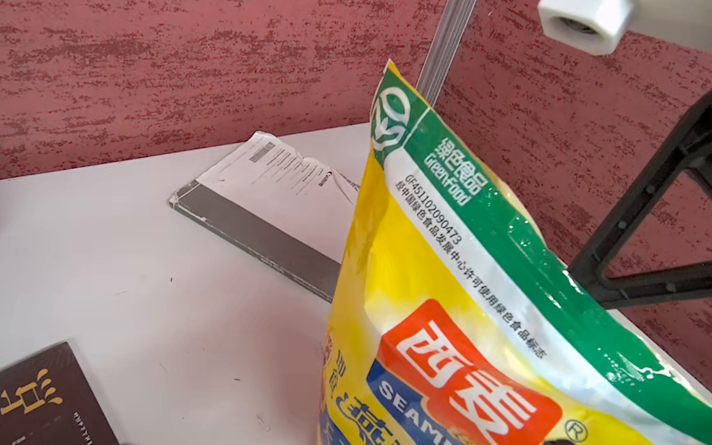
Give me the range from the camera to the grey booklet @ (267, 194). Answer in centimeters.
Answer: ~50.8 centimeters
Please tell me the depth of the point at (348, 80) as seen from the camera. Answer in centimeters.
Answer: ~67.2 centimeters
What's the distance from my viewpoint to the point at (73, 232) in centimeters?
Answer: ~40.5 centimeters
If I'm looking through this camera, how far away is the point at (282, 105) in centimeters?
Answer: ~62.2 centimeters
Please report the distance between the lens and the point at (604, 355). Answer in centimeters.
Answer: ~12.9 centimeters
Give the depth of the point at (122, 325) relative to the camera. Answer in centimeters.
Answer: ~35.4 centimeters
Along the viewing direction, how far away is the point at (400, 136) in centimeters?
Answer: ~14.8 centimeters
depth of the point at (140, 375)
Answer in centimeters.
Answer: ~32.9 centimeters
